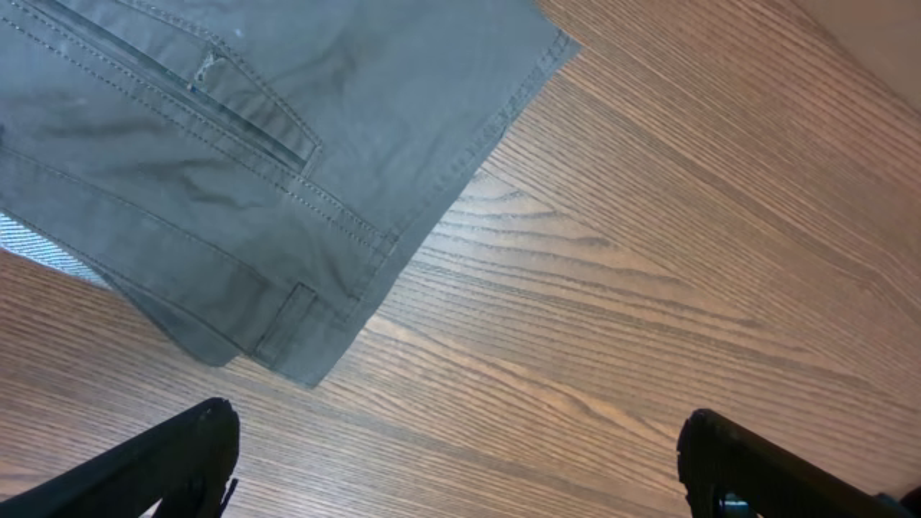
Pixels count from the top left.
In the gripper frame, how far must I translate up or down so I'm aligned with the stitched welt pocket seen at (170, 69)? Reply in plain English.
In the gripper's frame, the stitched welt pocket seen at (170, 69) sits relative to its pointing line, up or down, at 57 mm up.
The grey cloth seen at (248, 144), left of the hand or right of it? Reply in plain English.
Relative to my fingers, the grey cloth seen at (248, 144) is on my left.
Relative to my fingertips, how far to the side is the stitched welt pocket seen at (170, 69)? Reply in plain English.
Lining my fingers up with the stitched welt pocket seen at (170, 69) takes a sideways move of 135 mm left.
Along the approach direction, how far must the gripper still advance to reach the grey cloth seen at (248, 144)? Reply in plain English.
Measured along the approach axis, the fingertips are short of the grey cloth seen at (248, 144) by 160 mm.
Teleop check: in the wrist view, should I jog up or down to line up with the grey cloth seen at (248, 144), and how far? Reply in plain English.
In tool coordinates, the vertical delta from the gripper's pointing axis to the grey cloth seen at (248, 144) is 23 mm up.
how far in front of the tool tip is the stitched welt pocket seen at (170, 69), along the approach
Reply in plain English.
Along the gripper's pointing direction, the stitched welt pocket seen at (170, 69) lies ahead of the fingertips by 161 mm.
